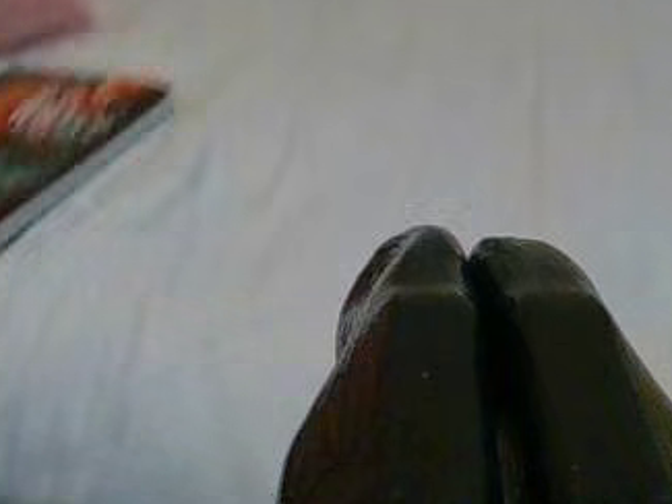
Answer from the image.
> What's the depth of pixel (542, 32) in this frame, in mm?
791 millimeters.
> please estimate depth for pixel (238, 329)
In mm, please.
445 millimeters.
> Which of pixel (42, 393) or pixel (288, 100) is the shorter distance from the camera?
Pixel (42, 393).
> What's the depth to pixel (71, 474), in mm?
412 millimeters.
> Hey, which is nearer the camera, pixel (226, 222) or pixel (402, 34)?
Pixel (226, 222).
> Calculate the distance from pixel (402, 34) to pixel (71, 474). In mm, please.
516 millimeters.
